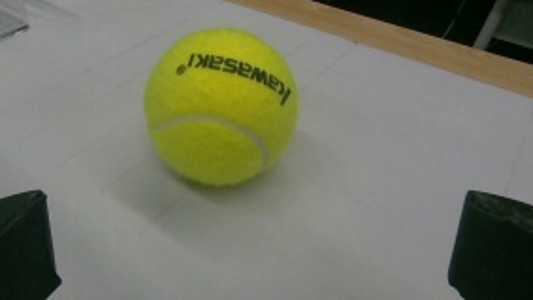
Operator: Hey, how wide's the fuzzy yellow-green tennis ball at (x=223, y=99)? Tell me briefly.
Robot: Close to 6.0 cm.
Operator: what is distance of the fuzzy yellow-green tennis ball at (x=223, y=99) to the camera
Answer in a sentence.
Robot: It's about 14.9 cm away.
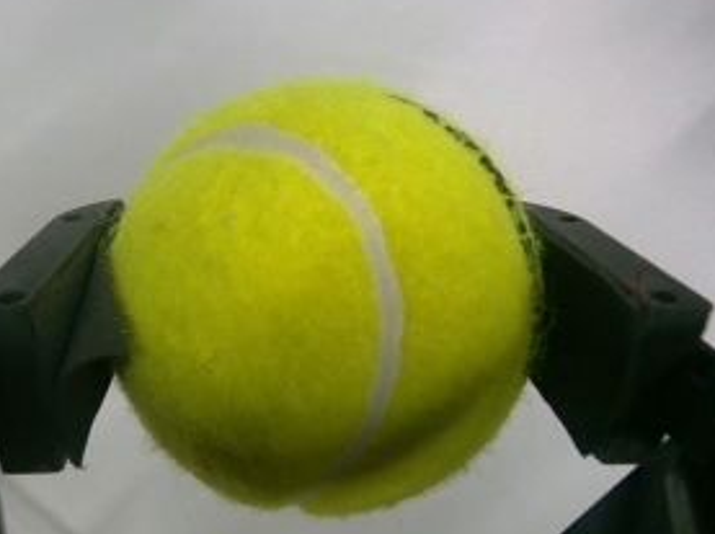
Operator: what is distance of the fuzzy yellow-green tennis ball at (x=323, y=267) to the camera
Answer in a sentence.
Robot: It's about 7.0 cm away.
